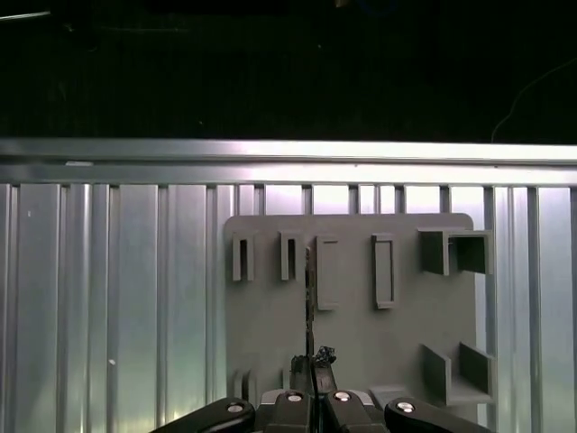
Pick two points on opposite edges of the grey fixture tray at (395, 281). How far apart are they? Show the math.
True size ~ 20.6 cm
Opposite edges: (226, 312), (474, 309)
Size in pixels = sqrt((474 - 226)**2 + (312 - 309)**2) = 248 px
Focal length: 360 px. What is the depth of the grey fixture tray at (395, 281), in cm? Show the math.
Depth = focal length * true size / size in pixels = 360 * 20.6 / 248 = 29.9 cm
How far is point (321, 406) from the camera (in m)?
0.118
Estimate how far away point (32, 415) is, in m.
0.284
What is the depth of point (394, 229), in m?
0.297
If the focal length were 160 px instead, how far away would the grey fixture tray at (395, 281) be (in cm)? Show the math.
Depth = focal length * true size / size in pixels = 160 * 20.6 / 248 = 13.3 cm
